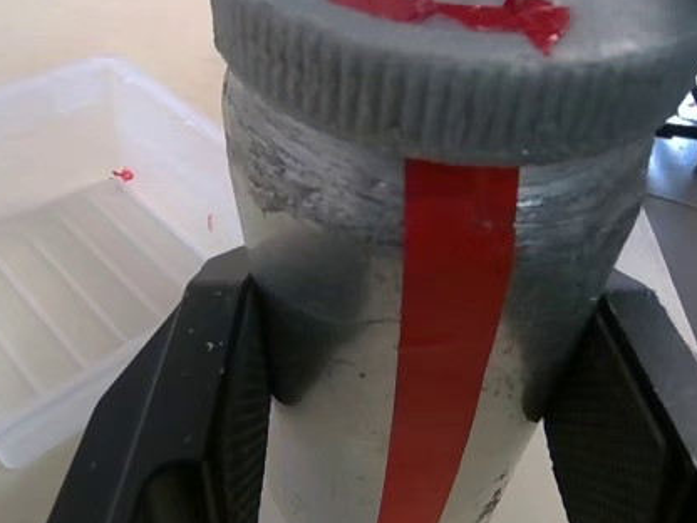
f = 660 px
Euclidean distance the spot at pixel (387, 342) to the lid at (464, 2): 3 cm
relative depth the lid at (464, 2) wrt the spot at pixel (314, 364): -2 cm
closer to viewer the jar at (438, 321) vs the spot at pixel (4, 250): the jar at (438, 321)
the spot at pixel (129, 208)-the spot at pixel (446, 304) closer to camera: the spot at pixel (446, 304)
